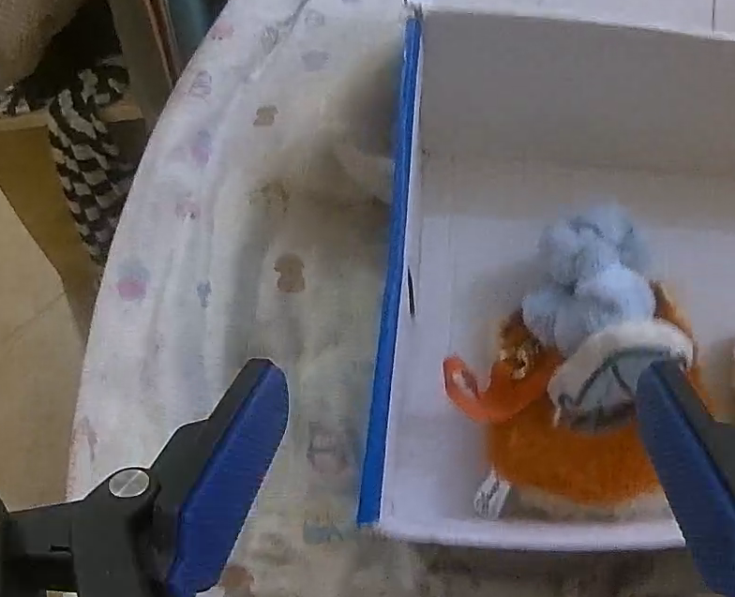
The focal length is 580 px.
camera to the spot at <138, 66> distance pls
51.0 cm
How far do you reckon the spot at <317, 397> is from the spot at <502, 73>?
20.1 cm
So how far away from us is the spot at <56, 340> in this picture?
93.6 cm
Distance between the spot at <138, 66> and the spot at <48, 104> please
18.8 cm
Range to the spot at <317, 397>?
31.8 cm
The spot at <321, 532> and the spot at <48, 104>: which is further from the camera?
The spot at <48, 104>
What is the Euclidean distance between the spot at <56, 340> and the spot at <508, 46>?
95.0 cm
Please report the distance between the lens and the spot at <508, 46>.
25.7 cm
